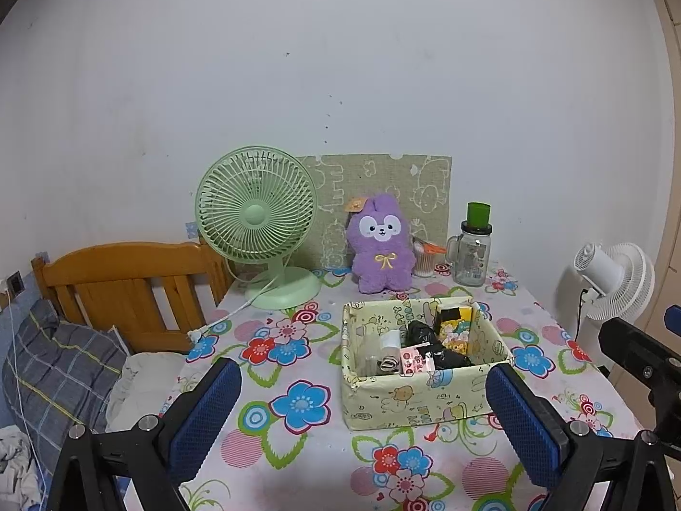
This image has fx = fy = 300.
In the camera's image, would moving the purple plush toy straight to the right head it toward the green desk fan at pixel (x=258, y=224)? no
On a mirror-reversed display of this view, which side of the white floor fan at pixel (x=613, y=281) would the green desk fan at pixel (x=258, y=224) show up on, left or right? right
Which side of the frame, right or left, would you cut away to lose the white floor fan at pixel (x=613, y=281) while keeping the purple plush toy? right
